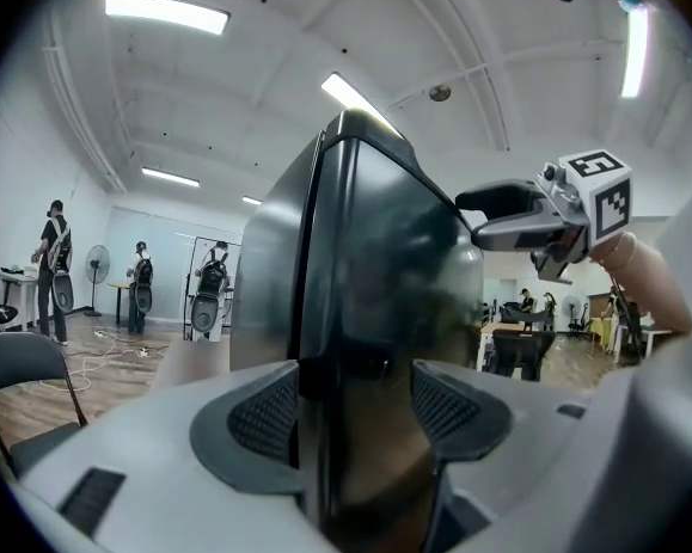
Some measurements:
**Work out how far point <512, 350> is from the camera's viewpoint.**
1130 mm

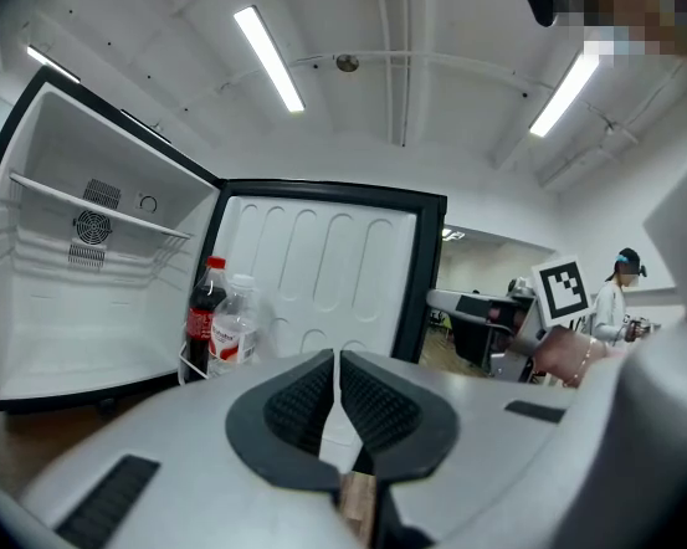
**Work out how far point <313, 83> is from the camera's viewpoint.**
1953 mm

